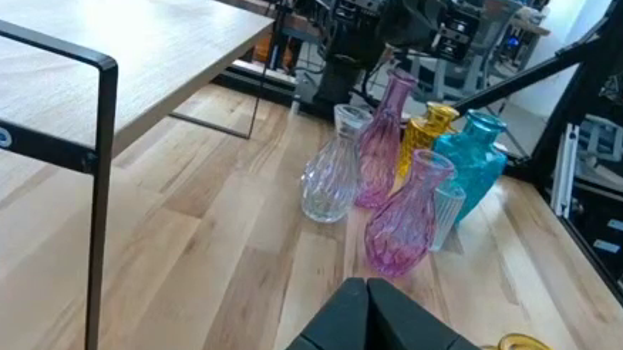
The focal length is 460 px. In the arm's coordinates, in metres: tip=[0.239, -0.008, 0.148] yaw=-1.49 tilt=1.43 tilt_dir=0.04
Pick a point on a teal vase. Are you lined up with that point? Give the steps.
Teal vase: at (478, 160)
Spot straight below the gripper: below the picture
Offset right in the picture ≈ 0.179 m
Offset up in the picture ≈ 0.386 m
Picture right, in the arm's axes = (cos(yaw), sin(yaw)) = (cos(-1.49), sin(-1.49)) = (0.081, -0.997)
Picture up, in the arm's axes = (-sin(yaw), cos(yaw)) = (0.997, 0.081)
Move = offset right × picture right + offset up × picture up = 0.179 × (0.081, -0.997) + 0.386 × (0.997, 0.081) = (0.399, -0.147) m
Goal = tip + move = (0.239, -0.008) + (0.399, -0.147) = (0.638, -0.155) m
Distance to move = √(0.399² + (-0.147)²) = 0.425 m
Lined up (within 0.02 m)? 0.425 ≥ 0.02, so no
